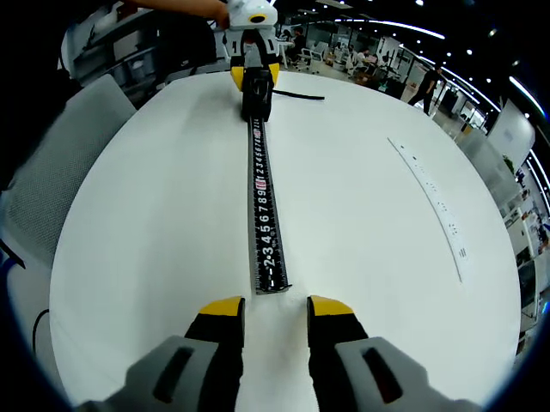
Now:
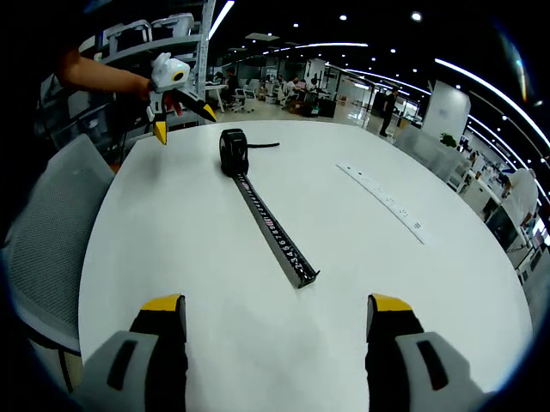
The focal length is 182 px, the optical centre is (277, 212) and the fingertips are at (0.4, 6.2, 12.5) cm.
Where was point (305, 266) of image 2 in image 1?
[279, 266]
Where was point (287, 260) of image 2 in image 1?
[256, 249]
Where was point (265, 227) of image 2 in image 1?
[252, 190]
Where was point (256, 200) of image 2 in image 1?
[261, 152]
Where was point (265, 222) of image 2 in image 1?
[255, 184]
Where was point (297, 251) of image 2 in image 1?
[278, 240]
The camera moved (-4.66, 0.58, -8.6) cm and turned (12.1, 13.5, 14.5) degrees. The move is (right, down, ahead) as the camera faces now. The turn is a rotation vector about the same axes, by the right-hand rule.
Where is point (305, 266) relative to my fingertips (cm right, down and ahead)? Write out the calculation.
Same point in image 1: (279, 266)
Lens distortion: small
Corrected for the turn = (279, 266) rotated by (-12.1, -13.5, -14.5) degrees = (254, 316)
Shift in x = 254 - 305 = -51 px
Pixels from centre = 254 - 277 = -23 px
Depth = (focal length * move right - pixels from centre * move ahead) / shift = (182 * (-4.66) - (-23) * (-8.6)) / (-51) = (-848.12 - 197.8) / (-51) = -1045.92 / (-51) = 20.5 cm
Right of the camera: about 3.3 cm
Down from the camera: about 6.3 cm
From the fingertips = (right, down, depth) - fingertips = (3.3, 6.3, 20.5) - (0.4, 6.2, 12.5) = (2.9, 0.1, 8.0) cm
Between the fingers? no
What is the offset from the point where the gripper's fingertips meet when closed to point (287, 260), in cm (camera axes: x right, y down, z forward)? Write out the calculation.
Same point in image 1: (256, 249)
Lens distortion: small
Corrected for the turn = (256, 249) rotated by (-12.1, -13.5, -14.5) degrees = (224, 305)
Shift in x = 224 - 287 = -63 px
Pixels from centre = 224 - 277 = -53 px
Depth = (focal length * move right - pixels from centre * move ahead) / shift = (182 * (-4.66) - (-53) * (-8.6)) / (-63) = (-848.12 - 455.8) / (-63) = -1303.92 / (-63) = 20.7 cm
Right of the camera = (x - centre x) * depth / focal length = (287 - 277) * 20.7 / 182 = 1.1 cm
Down from the camera = (y - centre y) * depth / focal length = (260 - 212) * 20.7 / 182 = 5.5 cm
From the fingertips = (right, down, depth) - fingertips = (1.1, 5.5, 20.7) - (0.4, 6.2, 12.5) = (0.7, -0.7, 8.2) cm
Between the fingers? no
